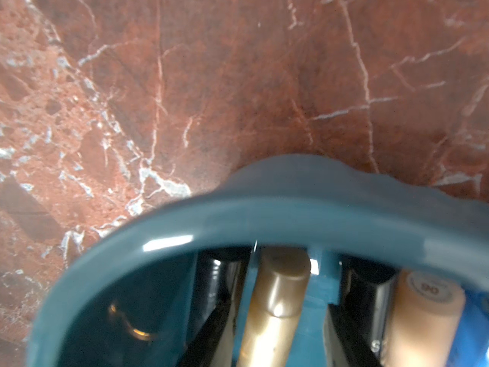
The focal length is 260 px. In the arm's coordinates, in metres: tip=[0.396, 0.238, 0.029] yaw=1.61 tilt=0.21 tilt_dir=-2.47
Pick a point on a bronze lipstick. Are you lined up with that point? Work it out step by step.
Bronze lipstick: pixel (276, 303)
Spot straight below the gripper: (278, 314)
Offset right in the picture ≈ 0.000 m
Offset up in the picture ≈ 0.006 m
Picture right, in the arm's axes = (cos(yaw), sin(yaw)) = (cos(1.61), sin(1.61)) = (-0.039, 0.999)
Picture up, in the arm's axes = (-sin(yaw), cos(yaw)) = (-0.999, -0.039)
Move = offset right × picture right + offset up × picture up = 0.000 × (-0.039, 0.999) + 0.006 × (-0.999, -0.039) = (-0.006, 0.000) m
New position = tip + move = (0.396, 0.238) + (-0.006, 0.000) = (0.390, 0.238) m
Length of the move = √((-0.006)² + 0.000²) = 0.006 m
Lined up (within 0.02 m)? 0.006 < 0.02, so yes
